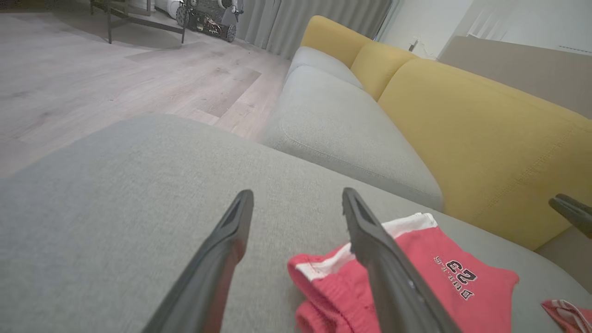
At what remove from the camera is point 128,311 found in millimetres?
157

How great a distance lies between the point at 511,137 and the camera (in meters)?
0.584

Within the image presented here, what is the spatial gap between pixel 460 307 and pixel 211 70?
197.7 cm

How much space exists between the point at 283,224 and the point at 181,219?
0.112 metres

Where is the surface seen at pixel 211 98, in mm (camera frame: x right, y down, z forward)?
(-509, -472, 1353)

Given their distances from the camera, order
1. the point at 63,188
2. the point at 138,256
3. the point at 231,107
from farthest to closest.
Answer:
the point at 231,107, the point at 63,188, the point at 138,256

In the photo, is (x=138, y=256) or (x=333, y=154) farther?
(x=333, y=154)

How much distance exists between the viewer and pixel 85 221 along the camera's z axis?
7.72 inches

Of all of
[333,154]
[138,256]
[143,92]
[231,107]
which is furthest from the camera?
[231,107]

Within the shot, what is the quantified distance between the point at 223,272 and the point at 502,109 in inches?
34.83

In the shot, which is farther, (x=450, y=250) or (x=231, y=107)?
(x=231, y=107)

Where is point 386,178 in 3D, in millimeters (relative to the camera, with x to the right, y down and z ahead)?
(243, 6, 607)

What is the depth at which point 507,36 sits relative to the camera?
53.61 inches

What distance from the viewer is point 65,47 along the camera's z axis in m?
1.173

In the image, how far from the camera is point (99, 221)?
0.656ft

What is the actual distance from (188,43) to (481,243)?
8.353ft

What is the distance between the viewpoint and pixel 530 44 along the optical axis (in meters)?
1.194

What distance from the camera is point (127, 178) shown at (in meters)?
0.249

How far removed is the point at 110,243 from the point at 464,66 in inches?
69.27

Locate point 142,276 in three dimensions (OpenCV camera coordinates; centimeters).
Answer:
(-12.4, 8.1, 17.7)

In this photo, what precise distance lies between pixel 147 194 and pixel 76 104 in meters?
0.990

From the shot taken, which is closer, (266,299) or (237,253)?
(237,253)

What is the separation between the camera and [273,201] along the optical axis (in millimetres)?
295
